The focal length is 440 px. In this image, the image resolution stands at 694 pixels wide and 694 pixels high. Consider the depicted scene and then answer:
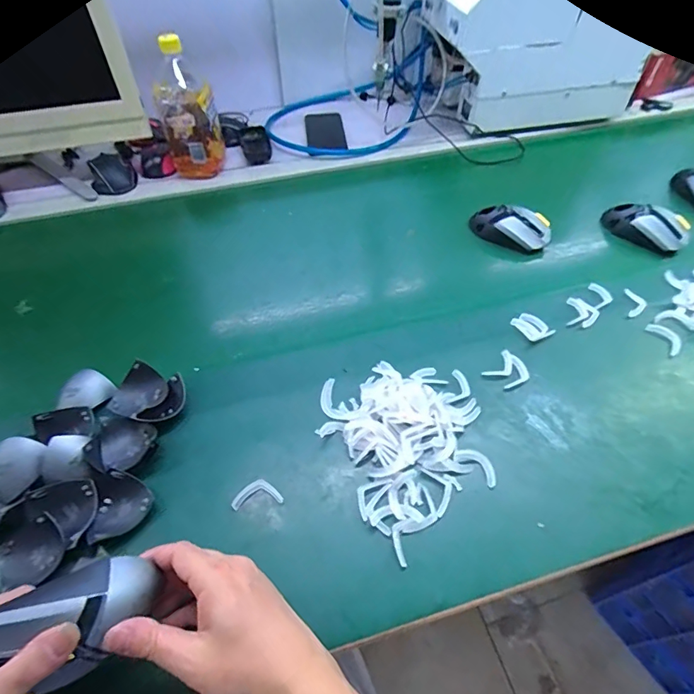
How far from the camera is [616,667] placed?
35.41 inches

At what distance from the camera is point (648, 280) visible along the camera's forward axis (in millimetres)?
597

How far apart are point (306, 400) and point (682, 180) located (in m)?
0.73

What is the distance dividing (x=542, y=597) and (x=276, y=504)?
2.732ft

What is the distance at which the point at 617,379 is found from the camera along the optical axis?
51.7 centimetres

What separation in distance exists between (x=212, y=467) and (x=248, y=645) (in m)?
0.18

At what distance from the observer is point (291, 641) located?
30.0cm

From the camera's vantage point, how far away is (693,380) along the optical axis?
0.51 m

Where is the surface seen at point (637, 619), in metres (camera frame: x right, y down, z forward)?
(0.549, 0.514, 0.840)

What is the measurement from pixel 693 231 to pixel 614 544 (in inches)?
20.63

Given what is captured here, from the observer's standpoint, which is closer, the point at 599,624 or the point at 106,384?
the point at 106,384

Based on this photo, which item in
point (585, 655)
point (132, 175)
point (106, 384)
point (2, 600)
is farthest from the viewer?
point (585, 655)

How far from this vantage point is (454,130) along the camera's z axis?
2.785 ft

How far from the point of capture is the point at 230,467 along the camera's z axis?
44.4 cm

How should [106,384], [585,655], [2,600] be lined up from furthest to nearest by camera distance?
1. [585,655]
2. [106,384]
3. [2,600]

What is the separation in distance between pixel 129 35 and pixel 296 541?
0.70 m

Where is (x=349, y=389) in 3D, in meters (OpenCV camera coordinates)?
(0.003, 0.047, 0.488)

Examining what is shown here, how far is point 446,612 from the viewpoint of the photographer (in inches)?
14.41

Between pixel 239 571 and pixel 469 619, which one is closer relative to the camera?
pixel 239 571

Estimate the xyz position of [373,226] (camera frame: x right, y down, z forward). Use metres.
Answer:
(0.047, -0.217, 0.804)

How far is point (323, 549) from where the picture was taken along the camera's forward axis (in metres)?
0.40

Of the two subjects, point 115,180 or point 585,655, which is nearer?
point 115,180

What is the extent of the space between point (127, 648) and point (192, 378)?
278mm
